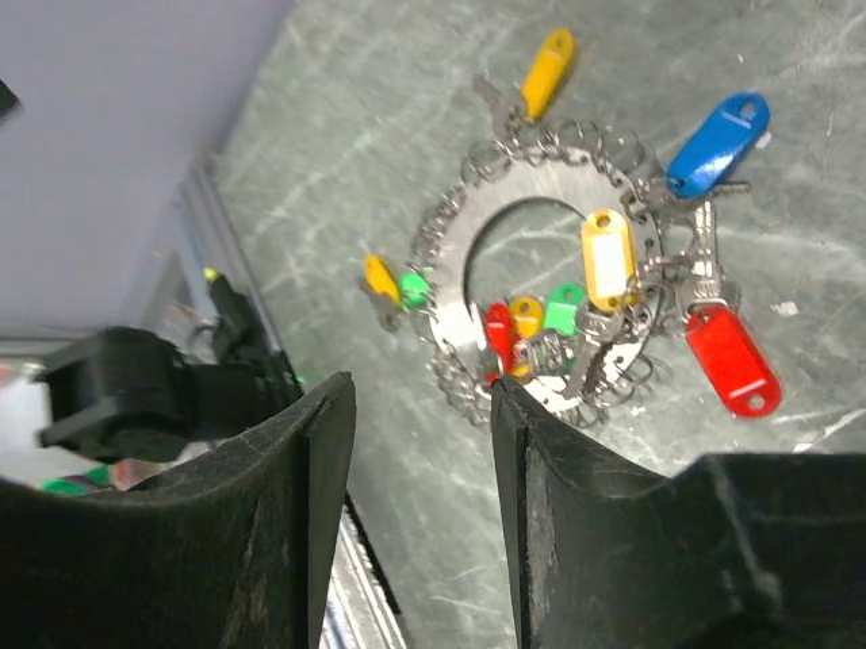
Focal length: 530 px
If the box drawn around the green tag seen at (563, 300) is expanded until it covers the red tag seen at (732, 361) too, which vertical edge of the box stays where it was, the right or left one? Return JSON.
Answer: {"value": "left"}
If motion from the red tag seen at (732, 361)'s position to the green tag seen at (563, 300)'s position continued one more equal step, would it end up to the right or left of the green tag seen at (563, 300)? Return JSON.
Answer: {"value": "left"}
